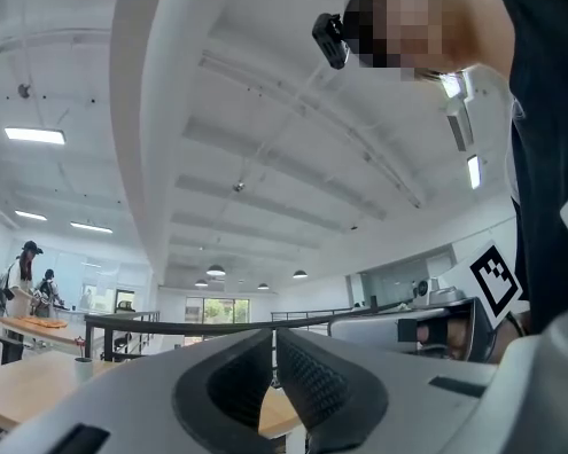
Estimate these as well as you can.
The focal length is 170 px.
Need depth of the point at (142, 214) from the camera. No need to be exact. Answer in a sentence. The camera is 1.8 m from the point at (142, 214).
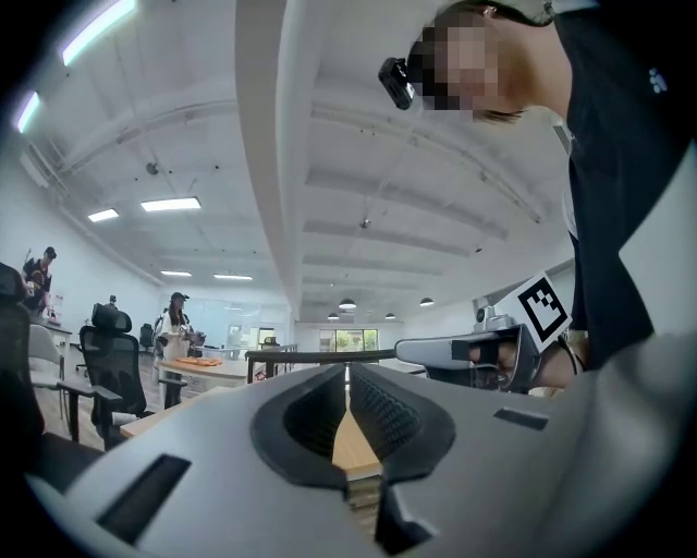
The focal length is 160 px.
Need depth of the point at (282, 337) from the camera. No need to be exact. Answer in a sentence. The camera is 5.7 m from the point at (282, 337).
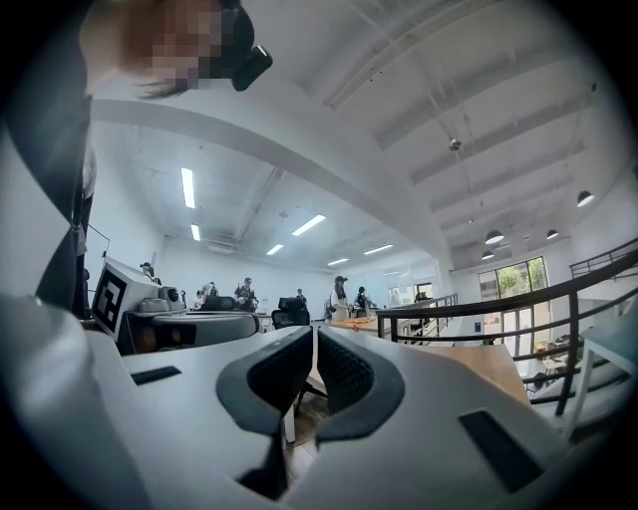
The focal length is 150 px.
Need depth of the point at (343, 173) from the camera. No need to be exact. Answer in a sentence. The camera is 1.4 m from the point at (343, 173).
